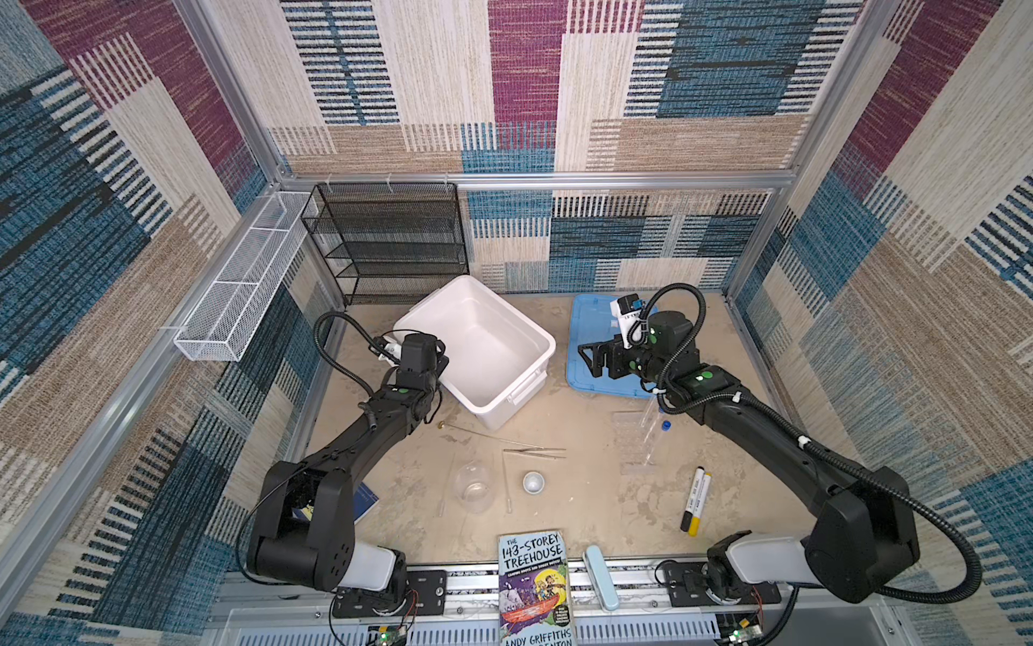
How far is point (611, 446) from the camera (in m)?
0.929
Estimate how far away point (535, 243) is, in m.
1.145
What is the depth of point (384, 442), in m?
0.570
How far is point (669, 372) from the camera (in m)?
0.621
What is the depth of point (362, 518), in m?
0.824
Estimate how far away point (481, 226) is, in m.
1.098
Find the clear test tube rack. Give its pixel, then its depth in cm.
(638, 451), 90.9 cm
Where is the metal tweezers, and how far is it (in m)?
(538, 451), 0.918 m
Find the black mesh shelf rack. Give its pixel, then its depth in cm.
(367, 233), 110.6 cm
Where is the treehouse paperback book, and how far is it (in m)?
(531, 558), 0.757 m
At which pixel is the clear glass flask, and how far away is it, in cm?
(475, 485), 88.5 cm
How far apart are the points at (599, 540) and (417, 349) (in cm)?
51.6
